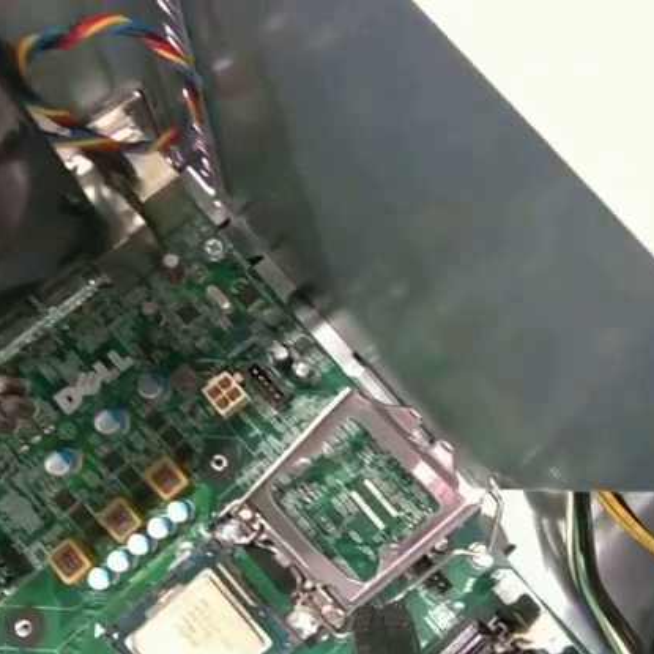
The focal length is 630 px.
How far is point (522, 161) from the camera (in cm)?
7.4
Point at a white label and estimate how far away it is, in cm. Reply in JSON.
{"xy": [103, 374], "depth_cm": 19.9}
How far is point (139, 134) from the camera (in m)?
0.18
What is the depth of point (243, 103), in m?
0.14
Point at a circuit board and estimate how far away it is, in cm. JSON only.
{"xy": [134, 394], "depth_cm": 19.9}
